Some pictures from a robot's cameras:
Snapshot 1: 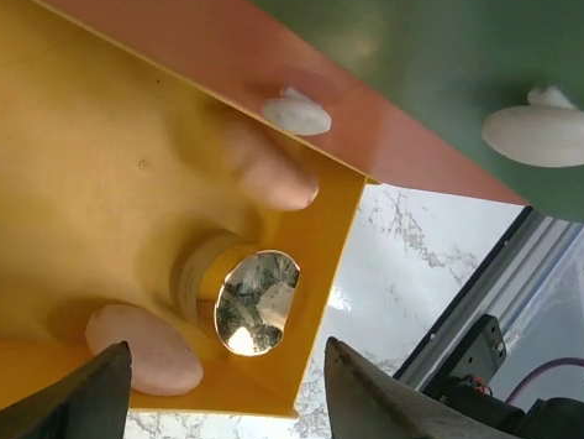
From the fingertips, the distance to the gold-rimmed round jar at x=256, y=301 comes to 9 cm.
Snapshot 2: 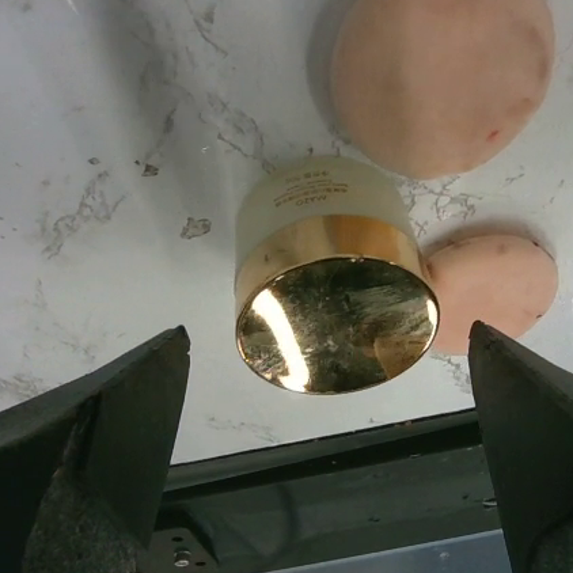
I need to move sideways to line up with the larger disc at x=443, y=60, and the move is 3 cm to the right.
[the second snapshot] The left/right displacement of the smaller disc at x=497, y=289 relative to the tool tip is 6 cm to the right.
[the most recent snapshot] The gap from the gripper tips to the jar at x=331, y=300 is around 2 cm.
